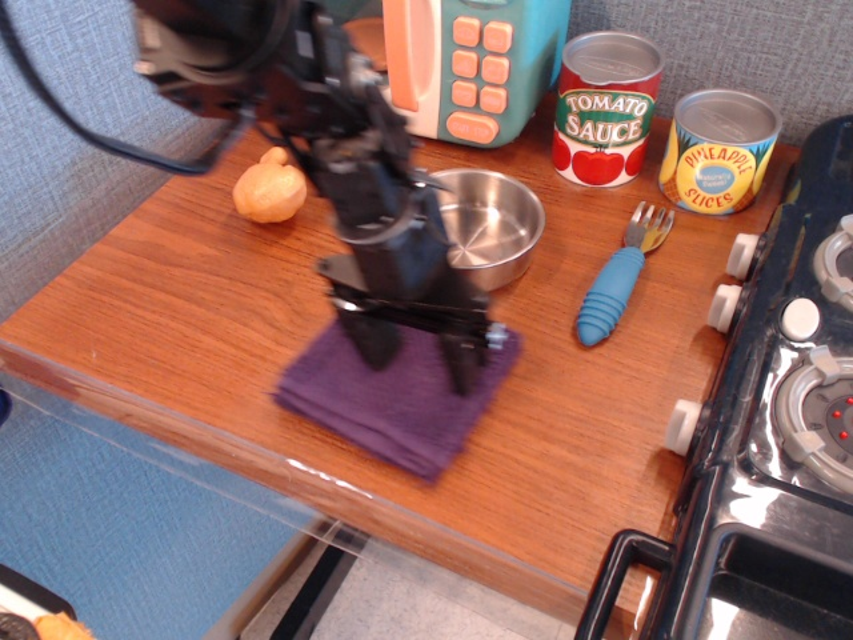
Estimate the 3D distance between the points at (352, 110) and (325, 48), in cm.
2.4
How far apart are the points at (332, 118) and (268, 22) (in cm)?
6.2
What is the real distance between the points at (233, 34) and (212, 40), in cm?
1.0
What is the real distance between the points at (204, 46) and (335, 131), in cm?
7.5
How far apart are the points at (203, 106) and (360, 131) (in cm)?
6.0
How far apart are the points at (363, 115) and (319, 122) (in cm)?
2.0
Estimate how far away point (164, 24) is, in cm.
24.3
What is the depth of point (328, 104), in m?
0.287
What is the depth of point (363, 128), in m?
0.314
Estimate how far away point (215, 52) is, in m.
0.242
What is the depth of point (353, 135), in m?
0.316
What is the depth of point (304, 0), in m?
0.248
